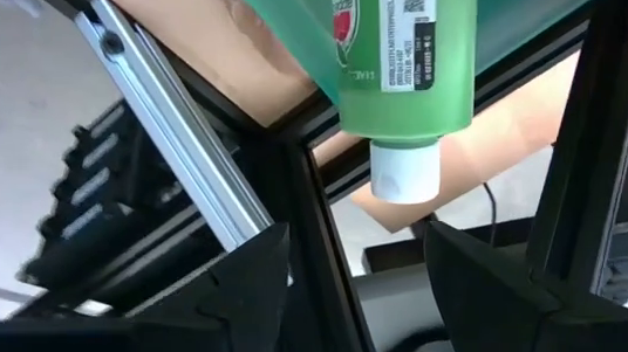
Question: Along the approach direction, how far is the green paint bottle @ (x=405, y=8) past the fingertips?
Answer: Looks like 3.6 centimetres.

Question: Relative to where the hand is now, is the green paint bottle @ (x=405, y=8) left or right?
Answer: Right, no doubt.

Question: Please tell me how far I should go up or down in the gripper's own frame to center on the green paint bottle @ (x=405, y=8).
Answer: Move 6.3 centimetres up.

